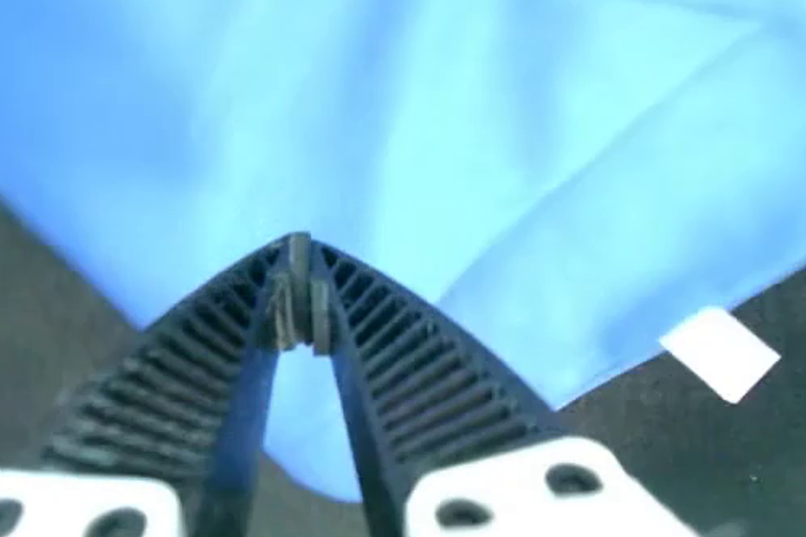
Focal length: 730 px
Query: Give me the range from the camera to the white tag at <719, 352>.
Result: 18.6 centimetres.
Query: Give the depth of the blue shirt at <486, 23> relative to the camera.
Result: 18.1 centimetres.
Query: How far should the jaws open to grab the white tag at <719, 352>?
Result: 2.4 centimetres.
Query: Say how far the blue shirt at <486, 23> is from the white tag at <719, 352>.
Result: 10.2 centimetres.
